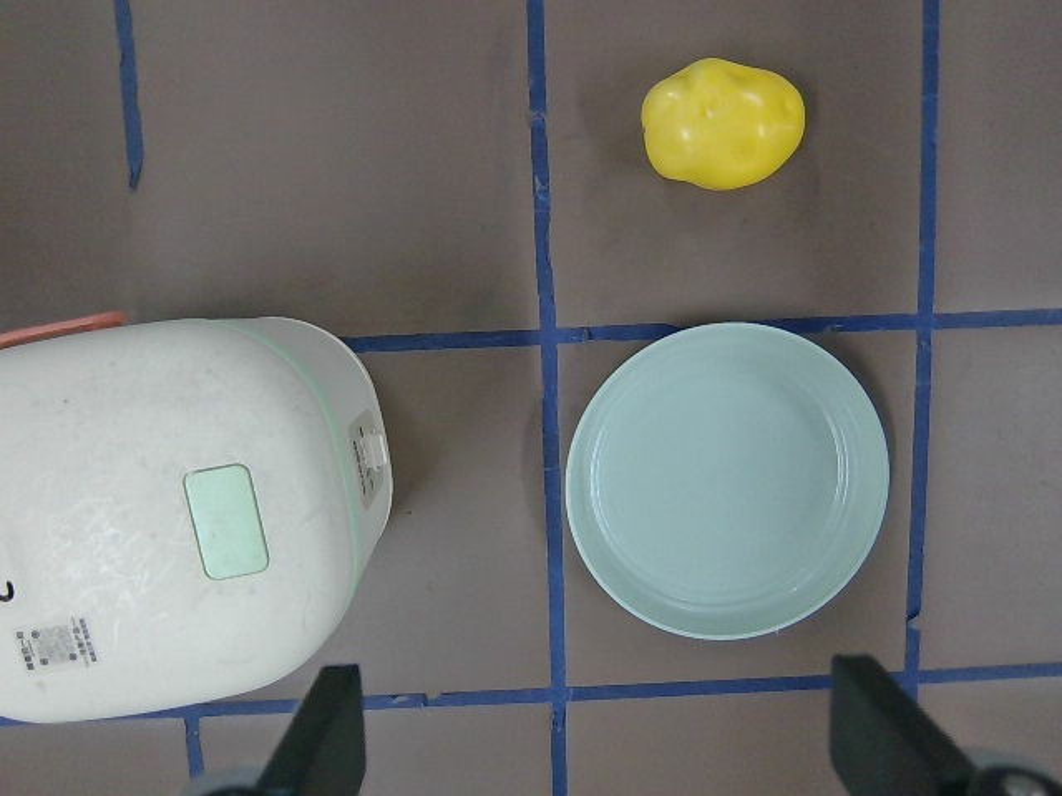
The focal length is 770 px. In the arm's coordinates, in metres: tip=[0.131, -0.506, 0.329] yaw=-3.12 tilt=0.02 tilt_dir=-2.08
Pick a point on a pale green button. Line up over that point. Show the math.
Pale green button: pixel (223, 504)
Going straight down, the gripper lands at: (551, 447)
Offset right in the image ≈ -0.135 m
Offset up in the image ≈ 0.007 m (as if seen from straight overhead; perspective puts the point's pixel below the landing spot)
Image right, in the arm's axes = (cos(yaw), sin(yaw)) = (cos(-3.12), sin(-3.12)) = (-1.000, -0.022)
Image up, in the arm's axes = (-sin(yaw), cos(yaw)) = (0.022, -1.000)
Move = offset right × image right + offset up × image up = -0.135 × (-1.000, -0.022) + 0.007 × (0.022, -1.000) = (0.135, -0.004) m
Target = tip + move = (0.131, -0.506) + (0.135, -0.004) = (0.266, -0.510) m
Distance to move = √(0.135² + (-0.004)²) = 0.135 m
Lined up to begin with (within 0.02 m)? 0.135 ≥ 0.02, so no
